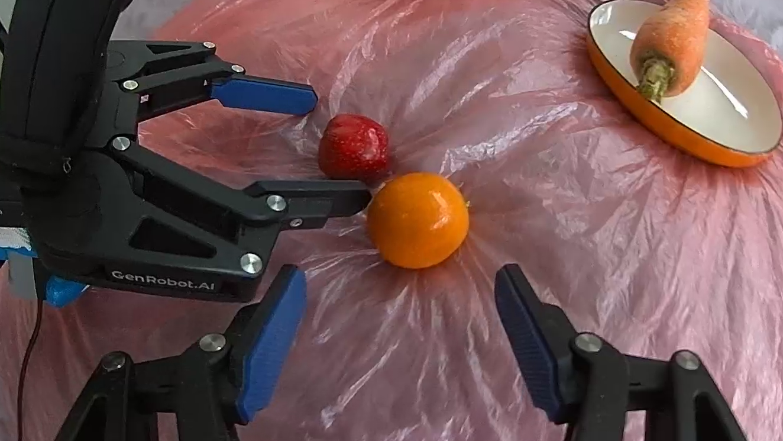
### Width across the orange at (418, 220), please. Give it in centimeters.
Somewhere near 4.0 centimeters.

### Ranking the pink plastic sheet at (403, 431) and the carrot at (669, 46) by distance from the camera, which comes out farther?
I'd go with the carrot.

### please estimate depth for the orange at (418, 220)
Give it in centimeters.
The camera is 14.0 centimeters from the orange at (418, 220).

